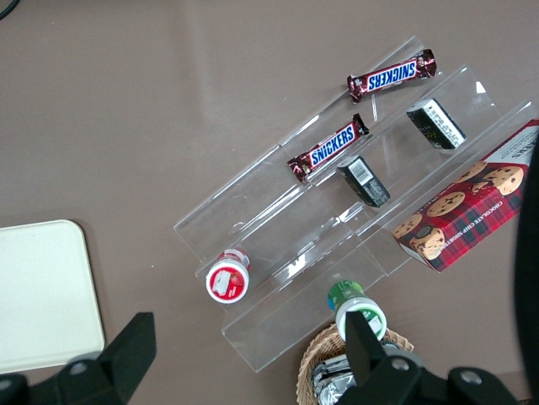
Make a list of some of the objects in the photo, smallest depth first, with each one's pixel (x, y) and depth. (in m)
1. red cookie box: [480, 201]; 0.377 m
2. Snickers candy bar: [428, 116]; 0.427 m
3. Snickers candy bar: [354, 170]; 0.430 m
4. white jar red label: [227, 280]; 0.434 m
5. Snickers candy bar: [302, 165]; 0.501 m
6. Snickers candy bar: [423, 65]; 0.513 m
7. clear acrylic display stand: [299, 240]; 0.591 m
8. wicker basket: [328, 343]; 0.601 m

